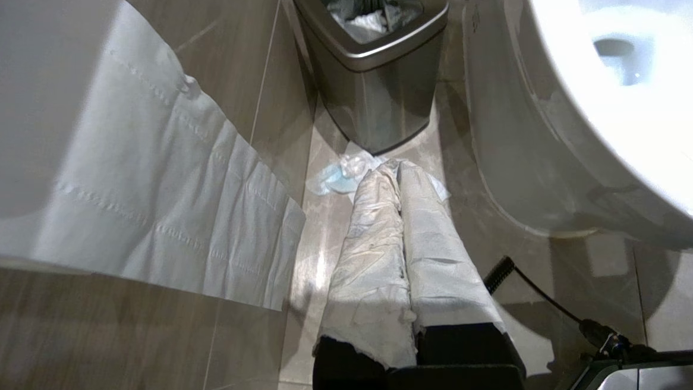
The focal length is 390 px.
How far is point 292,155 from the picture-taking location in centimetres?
69.4

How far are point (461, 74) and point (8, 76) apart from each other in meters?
0.855

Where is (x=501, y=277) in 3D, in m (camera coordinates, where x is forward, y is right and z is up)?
(0.686, 0.281, -0.150)

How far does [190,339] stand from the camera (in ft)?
1.260

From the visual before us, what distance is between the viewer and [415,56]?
55.2 cm

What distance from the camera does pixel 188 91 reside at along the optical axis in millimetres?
192

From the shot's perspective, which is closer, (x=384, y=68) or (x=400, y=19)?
(x=384, y=68)

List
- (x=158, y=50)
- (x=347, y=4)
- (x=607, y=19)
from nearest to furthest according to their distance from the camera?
(x=158, y=50) < (x=607, y=19) < (x=347, y=4)

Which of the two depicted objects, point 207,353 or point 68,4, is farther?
point 207,353

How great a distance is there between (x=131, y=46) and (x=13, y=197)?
0.073 metres

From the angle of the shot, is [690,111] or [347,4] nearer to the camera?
[690,111]

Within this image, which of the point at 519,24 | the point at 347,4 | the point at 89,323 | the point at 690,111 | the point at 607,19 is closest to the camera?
the point at 89,323

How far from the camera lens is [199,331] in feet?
1.318

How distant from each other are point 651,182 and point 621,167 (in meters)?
0.023

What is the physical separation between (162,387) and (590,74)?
1.554 ft

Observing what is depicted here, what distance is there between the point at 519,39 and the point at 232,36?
12.57 inches

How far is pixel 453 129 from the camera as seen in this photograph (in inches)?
31.89

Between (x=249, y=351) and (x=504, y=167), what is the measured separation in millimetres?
509

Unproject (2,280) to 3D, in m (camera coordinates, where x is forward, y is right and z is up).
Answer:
(0.199, -0.177, -0.044)

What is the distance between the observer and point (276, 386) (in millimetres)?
644

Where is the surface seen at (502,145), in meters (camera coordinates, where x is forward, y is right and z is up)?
(0.656, 0.269, 0.084)

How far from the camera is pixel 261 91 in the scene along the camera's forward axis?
0.537 metres

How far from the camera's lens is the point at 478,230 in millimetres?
725
